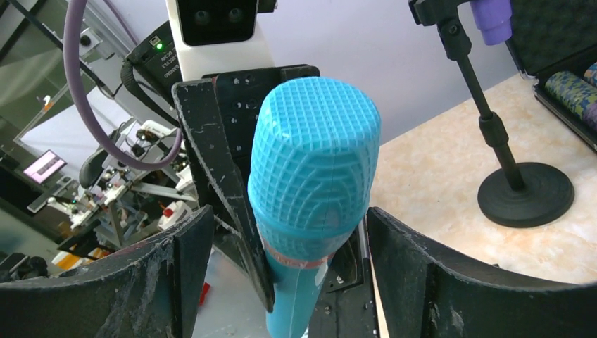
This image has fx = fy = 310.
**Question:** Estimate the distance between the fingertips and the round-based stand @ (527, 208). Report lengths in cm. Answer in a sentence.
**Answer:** It measures 39.0 cm.

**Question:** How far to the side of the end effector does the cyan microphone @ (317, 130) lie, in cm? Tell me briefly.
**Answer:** Something like 0.9 cm right.

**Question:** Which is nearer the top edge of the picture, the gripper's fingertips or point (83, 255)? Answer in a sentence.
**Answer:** The gripper's fingertips are nearer the top of the picture than point (83, 255).

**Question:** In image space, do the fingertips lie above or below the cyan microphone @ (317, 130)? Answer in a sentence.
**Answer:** In the frame, the fingertips are below the cyan microphone @ (317, 130).

